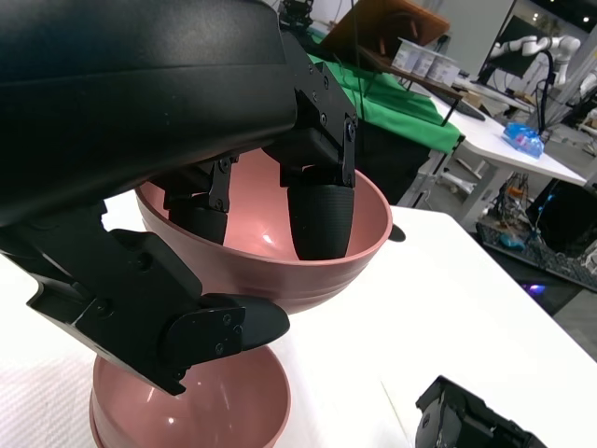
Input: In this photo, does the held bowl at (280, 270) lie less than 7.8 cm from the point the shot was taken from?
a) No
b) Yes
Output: a
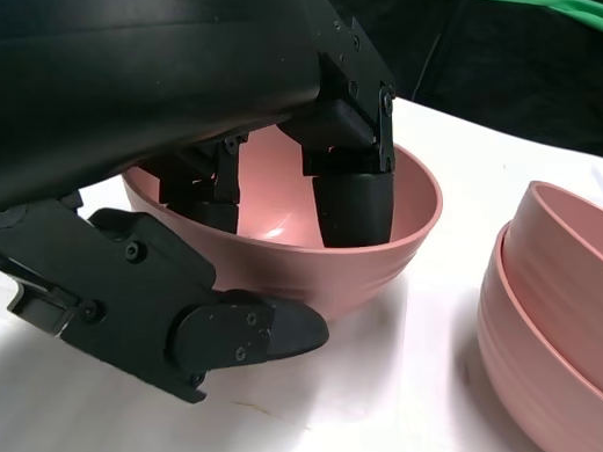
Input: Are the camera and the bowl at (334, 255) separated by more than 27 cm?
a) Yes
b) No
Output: b
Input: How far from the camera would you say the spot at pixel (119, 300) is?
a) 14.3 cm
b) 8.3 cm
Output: b
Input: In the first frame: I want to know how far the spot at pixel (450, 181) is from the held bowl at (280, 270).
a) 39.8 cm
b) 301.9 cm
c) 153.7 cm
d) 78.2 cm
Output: b
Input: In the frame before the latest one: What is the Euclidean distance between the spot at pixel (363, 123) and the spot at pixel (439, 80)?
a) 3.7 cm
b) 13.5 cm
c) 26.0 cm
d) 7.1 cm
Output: c
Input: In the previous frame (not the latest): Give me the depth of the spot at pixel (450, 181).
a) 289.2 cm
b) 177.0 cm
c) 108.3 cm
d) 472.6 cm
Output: a
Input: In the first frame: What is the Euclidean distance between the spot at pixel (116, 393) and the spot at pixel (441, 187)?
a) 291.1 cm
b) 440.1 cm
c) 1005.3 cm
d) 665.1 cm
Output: a
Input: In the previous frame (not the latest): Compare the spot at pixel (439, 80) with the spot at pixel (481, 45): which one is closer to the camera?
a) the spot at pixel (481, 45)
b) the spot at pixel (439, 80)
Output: b
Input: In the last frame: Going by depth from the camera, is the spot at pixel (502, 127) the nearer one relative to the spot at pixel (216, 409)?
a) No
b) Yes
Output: a
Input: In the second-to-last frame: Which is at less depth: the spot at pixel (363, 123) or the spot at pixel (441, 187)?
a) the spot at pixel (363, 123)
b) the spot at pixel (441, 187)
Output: a
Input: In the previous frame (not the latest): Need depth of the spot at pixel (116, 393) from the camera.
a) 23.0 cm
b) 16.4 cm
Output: a
